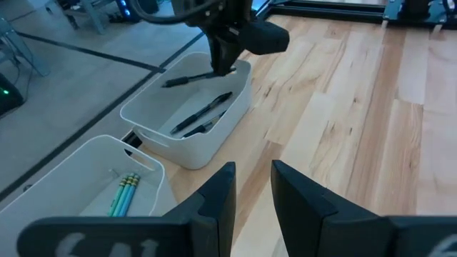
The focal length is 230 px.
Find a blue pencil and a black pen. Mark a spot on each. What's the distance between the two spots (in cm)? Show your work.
Blue pencil: pixel (126, 204), depth ≈ 31.4 cm
Black pen: pixel (224, 96), depth ≈ 45.2 cm
Difference across the image ≈ 21.3 cm
Depth difference = 45.2 - 31.4 = 13.8 cm
Straight-line distance = sqrt(difference across the image^2 + depth difference^2) = sqrt(21.3^2 + 13.8^2) = 25.4 cm
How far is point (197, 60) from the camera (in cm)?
43.9
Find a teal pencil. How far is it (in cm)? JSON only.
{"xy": [124, 179], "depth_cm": 34.0}
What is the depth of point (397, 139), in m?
0.347
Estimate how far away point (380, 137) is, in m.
0.354
